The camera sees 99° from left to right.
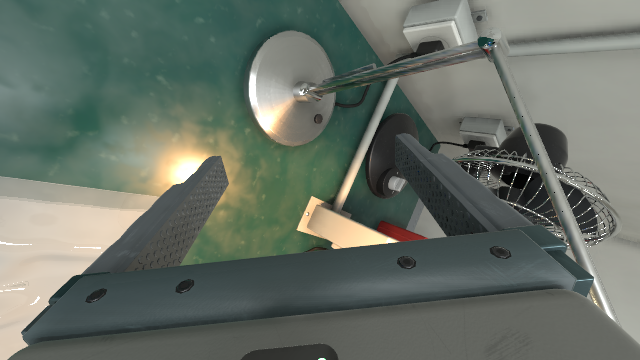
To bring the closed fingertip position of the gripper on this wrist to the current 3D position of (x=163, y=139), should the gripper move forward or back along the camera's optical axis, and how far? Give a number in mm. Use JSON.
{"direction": "forward", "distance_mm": 121}

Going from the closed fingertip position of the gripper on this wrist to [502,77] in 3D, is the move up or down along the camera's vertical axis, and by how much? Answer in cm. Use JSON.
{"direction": "up", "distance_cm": 6.8}

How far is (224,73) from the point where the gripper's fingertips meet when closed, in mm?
227

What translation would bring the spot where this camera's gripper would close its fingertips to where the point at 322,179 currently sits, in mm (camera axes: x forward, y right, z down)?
(323, 13, 14)

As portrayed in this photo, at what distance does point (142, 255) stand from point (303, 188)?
1.299ft

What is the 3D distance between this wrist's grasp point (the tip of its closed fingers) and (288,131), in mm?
230

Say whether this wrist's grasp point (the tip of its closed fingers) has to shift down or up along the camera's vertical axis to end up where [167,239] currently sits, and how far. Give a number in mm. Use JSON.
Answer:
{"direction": "down", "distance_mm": 42}

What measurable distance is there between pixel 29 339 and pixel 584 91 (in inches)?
27.59

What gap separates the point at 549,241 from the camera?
0.085m

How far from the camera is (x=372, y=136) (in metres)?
0.569

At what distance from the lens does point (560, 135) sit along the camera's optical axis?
46.5 cm

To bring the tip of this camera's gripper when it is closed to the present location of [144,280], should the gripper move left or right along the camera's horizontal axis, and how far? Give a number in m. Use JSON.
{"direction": "left", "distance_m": 0.041}

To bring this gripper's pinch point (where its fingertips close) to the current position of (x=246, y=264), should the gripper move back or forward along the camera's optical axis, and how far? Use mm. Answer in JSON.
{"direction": "back", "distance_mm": 130}

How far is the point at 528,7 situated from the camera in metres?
0.383

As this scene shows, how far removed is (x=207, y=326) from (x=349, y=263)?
3.7 cm

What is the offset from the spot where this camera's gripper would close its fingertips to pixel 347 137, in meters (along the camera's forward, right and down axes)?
(0.342, 0.063, -0.070)

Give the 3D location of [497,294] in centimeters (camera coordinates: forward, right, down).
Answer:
(6.2, 4.0, 2.6)

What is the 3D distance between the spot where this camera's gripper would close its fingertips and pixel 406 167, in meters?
0.070

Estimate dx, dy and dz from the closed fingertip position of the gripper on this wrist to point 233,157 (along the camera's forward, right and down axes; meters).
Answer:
(0.187, -0.116, -0.017)

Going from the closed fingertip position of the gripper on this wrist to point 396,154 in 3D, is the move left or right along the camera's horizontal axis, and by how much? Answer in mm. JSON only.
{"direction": "right", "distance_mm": 64}
